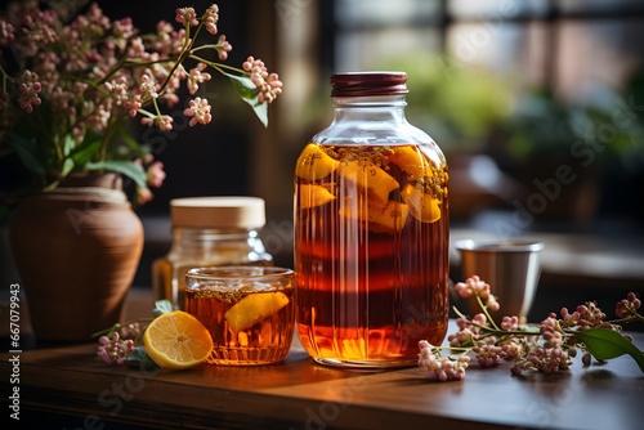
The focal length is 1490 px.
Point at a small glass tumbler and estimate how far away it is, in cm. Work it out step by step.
Location: (244, 312)
Edge pixels: (188, 271), (290, 346)
Apparent size = √((290 − 188)² + (346 − 271)²) = 127 px
True size ≈ 10.7 cm
Depth = focal length × true size ÷ apparent size = 1490 × 10.7 ÷ 127 = 125.5 cm
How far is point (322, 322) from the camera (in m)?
1.246
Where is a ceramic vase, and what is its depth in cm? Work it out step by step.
Location: (76, 256)
Edge pixels: (63, 340), (88, 177)
Apparent size = √((88 − 63)² + (340 − 177)²) = 165 px
True size ≈ 15.2 cm
Depth = focal length × true size ÷ apparent size = 1490 × 15.2 ÷ 165 = 137.3 cm
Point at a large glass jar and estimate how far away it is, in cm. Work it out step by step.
Location: (371, 229)
Edge pixels: (369, 366), (371, 72)
Apparent size = √((371 − 369)² + (366 − 72)²) = 294 px
True size ≈ 24.4 cm
Depth = focal length × true size ÷ apparent size = 1490 × 24.4 ÷ 294 = 123.7 cm
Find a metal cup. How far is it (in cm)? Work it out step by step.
Location: (505, 272)
Edge pixels: (473, 240), (532, 301)
Apparent size = √((532 − 473)² + (301 − 240)²) = 85 px
True size ≈ 8.0 cm
Depth = focal length × true size ÷ apparent size = 1490 × 8.0 ÷ 85 = 140.2 cm
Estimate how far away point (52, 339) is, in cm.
138.8
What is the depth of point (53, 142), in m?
1.407
